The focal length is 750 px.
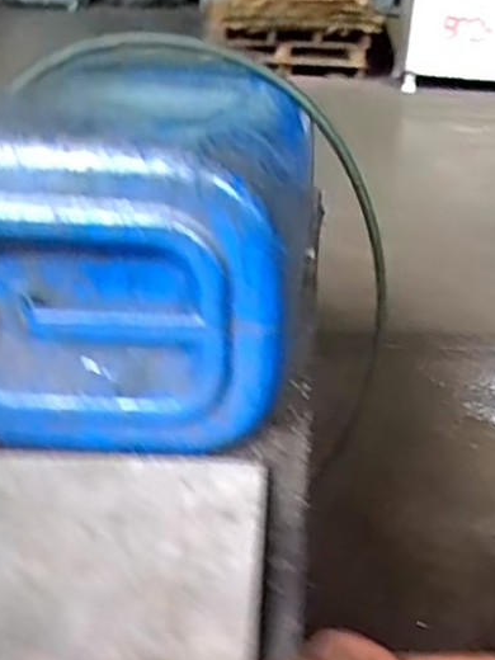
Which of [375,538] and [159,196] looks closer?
[159,196]

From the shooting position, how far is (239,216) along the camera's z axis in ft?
1.603

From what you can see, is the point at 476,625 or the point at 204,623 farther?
the point at 476,625

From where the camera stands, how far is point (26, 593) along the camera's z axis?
43.1 cm

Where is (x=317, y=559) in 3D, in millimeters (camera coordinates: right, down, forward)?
(100, 325, 1027)

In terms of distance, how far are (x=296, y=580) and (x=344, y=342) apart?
1209 mm

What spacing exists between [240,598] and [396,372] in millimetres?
1269

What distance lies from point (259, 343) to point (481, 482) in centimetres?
86.6

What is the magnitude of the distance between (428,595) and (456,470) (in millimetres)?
320

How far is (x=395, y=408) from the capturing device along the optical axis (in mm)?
1510

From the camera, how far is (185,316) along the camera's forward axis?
0.514 metres

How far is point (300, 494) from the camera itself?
54.3 cm

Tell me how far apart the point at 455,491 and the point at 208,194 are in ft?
3.011

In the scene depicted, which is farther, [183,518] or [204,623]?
[183,518]

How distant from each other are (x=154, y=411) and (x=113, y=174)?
0.166 m

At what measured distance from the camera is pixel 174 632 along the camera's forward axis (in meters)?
0.402

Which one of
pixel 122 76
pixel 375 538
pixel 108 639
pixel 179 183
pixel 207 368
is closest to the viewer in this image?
pixel 108 639

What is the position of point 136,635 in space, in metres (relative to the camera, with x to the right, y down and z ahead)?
(-0.062, 0.169, 0.402)

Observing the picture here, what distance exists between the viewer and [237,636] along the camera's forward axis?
0.393 m

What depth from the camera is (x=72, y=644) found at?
0.397 m

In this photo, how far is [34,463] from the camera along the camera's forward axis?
0.555m

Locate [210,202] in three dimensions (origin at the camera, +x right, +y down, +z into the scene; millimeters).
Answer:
(-23, -79, 484)

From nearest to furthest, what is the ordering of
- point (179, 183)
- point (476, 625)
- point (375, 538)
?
point (179, 183), point (476, 625), point (375, 538)
